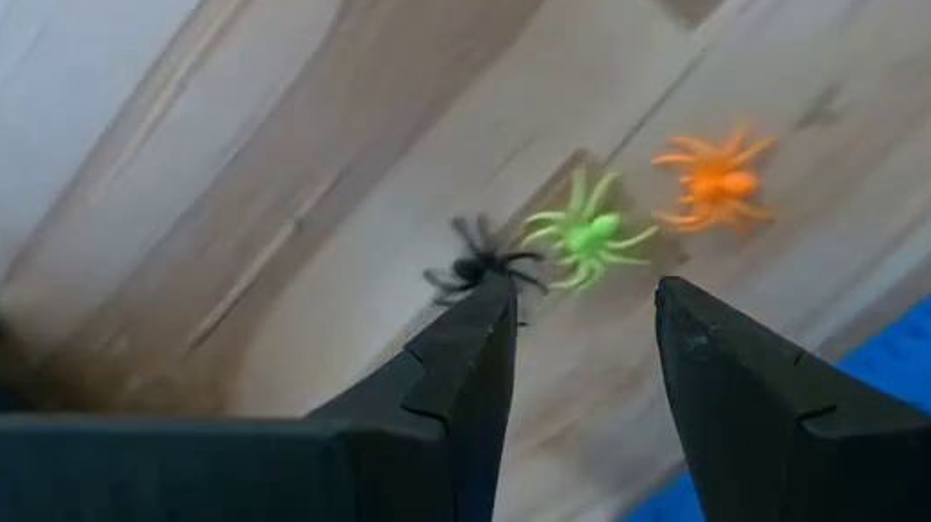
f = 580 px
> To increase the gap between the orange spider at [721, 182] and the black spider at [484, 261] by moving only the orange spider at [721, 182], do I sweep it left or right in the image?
Right
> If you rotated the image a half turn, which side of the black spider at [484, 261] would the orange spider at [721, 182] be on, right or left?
Left
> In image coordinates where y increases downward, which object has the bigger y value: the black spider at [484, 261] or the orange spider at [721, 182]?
The black spider
